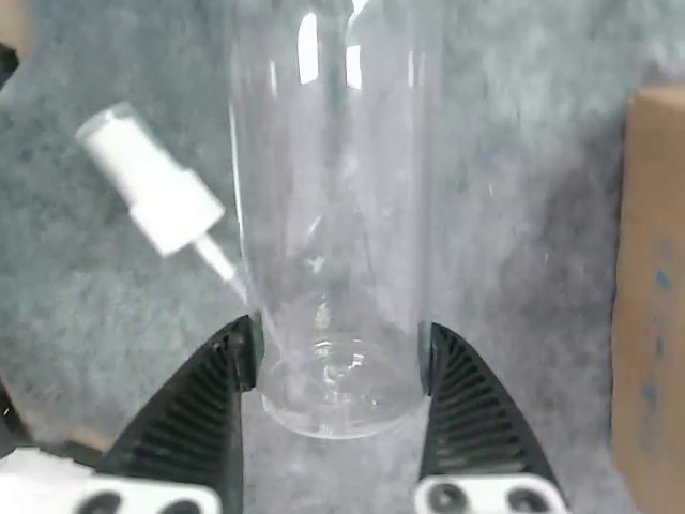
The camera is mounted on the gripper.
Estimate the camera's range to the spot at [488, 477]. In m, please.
0.080 m.
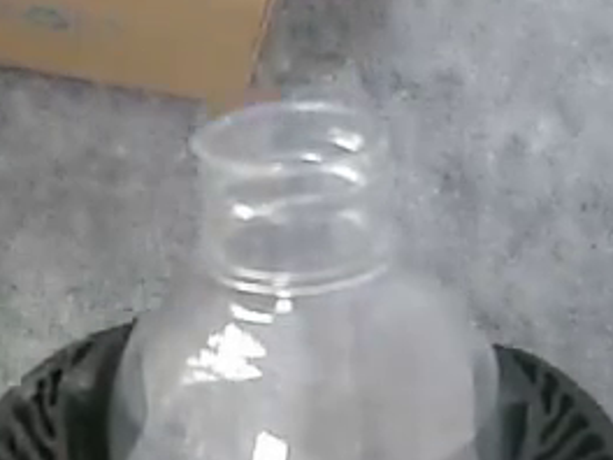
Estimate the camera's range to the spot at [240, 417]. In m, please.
0.120 m.
